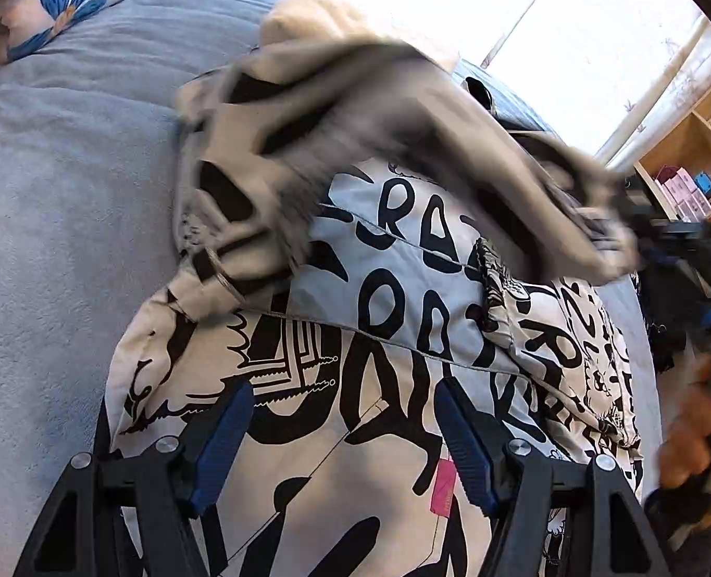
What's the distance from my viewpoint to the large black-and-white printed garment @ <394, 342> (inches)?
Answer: About 8.8 inches.
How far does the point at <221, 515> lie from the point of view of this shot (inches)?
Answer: About 4.3 inches.
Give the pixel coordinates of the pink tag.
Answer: <443, 486>
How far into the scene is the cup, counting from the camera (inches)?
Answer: Not in view.
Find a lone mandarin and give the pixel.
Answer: Not visible.
